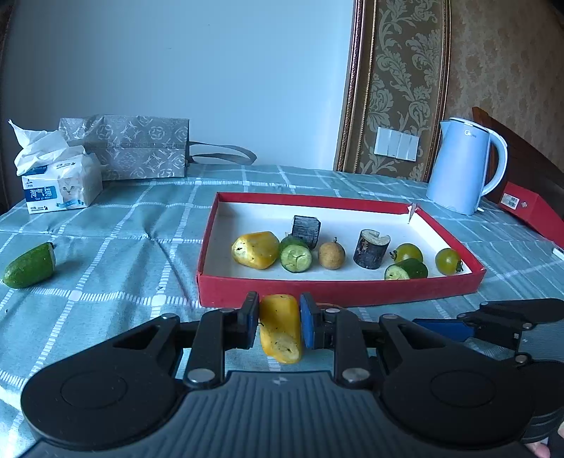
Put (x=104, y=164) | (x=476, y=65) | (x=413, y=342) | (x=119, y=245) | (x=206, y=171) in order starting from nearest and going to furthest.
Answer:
1. (x=413, y=342)
2. (x=119, y=245)
3. (x=104, y=164)
4. (x=206, y=171)
5. (x=476, y=65)

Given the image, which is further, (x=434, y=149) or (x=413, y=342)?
(x=434, y=149)

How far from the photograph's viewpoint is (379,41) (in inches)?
23.78

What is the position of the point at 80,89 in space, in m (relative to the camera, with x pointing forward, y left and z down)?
(0.551, 0.620, -0.452)

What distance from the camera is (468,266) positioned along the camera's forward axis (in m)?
0.272

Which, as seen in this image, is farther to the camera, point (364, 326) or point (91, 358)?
point (364, 326)

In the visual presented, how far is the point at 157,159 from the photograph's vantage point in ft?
1.510

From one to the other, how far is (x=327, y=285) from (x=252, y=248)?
82mm

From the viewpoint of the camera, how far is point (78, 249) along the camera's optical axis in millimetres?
244

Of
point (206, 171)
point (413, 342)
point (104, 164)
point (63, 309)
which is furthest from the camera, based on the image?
point (206, 171)

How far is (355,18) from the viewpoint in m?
0.556

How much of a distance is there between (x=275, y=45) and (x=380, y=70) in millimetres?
326

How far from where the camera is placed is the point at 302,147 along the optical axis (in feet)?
2.556

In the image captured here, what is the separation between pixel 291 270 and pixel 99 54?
2.787 feet

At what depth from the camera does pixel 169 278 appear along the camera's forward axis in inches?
9.08

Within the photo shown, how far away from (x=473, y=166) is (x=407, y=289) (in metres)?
0.509

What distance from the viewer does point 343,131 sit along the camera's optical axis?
715mm

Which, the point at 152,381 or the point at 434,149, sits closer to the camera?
the point at 152,381

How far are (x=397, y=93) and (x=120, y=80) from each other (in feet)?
2.815

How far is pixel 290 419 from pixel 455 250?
34.9 centimetres

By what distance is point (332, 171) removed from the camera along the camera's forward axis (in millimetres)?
708

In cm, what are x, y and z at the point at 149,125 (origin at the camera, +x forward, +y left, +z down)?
(42.9, 24.8, -20.8)

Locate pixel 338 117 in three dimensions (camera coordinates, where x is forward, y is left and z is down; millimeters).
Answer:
(716, -175, -347)
